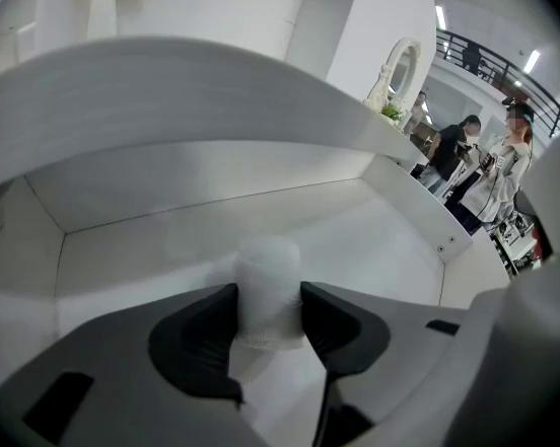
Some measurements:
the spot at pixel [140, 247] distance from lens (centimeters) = 10.2
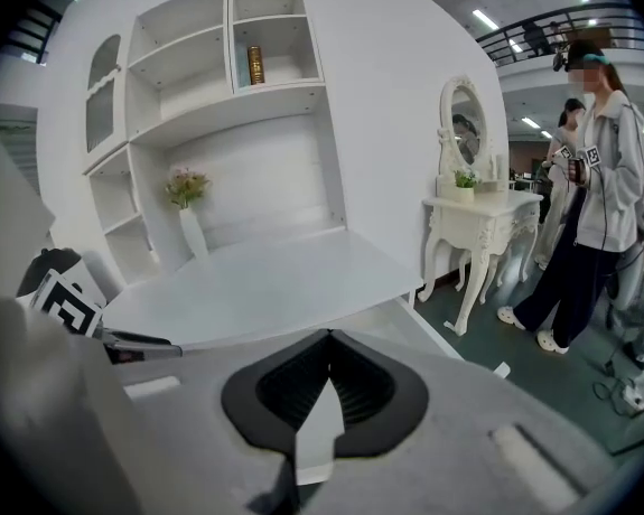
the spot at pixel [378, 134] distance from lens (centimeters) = 68.5
